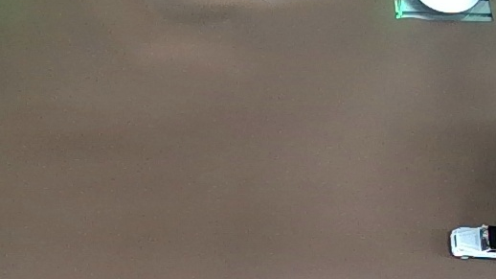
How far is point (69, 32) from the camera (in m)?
1.23
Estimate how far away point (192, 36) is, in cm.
121.4
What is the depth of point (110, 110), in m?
1.18
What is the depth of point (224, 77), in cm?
119.6
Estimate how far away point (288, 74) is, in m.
1.20
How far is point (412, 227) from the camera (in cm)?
109.9
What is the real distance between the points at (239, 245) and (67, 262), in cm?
30.2
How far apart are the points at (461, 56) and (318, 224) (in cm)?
45.7
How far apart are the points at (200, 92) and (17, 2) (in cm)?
41.8
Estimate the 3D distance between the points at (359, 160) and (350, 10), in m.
0.33
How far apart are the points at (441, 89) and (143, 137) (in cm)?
57.5
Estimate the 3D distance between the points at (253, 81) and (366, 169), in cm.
27.0
